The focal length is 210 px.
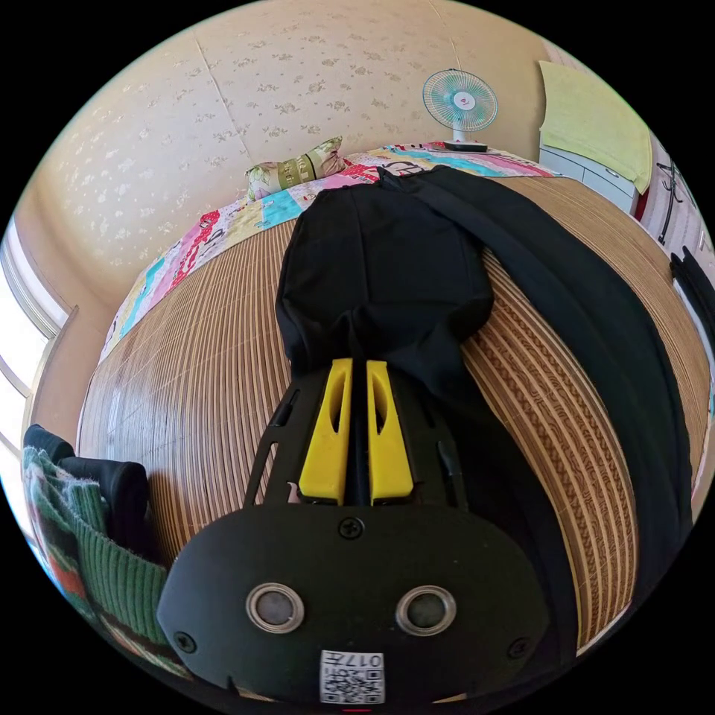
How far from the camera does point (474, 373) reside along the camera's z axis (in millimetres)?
243

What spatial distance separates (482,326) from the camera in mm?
269

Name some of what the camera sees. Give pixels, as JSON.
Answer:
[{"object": "small pillow", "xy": [293, 169]}, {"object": "fan", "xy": [460, 101]}, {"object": "black pants", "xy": [388, 261]}, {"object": "bamboo mat", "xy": [200, 357]}]
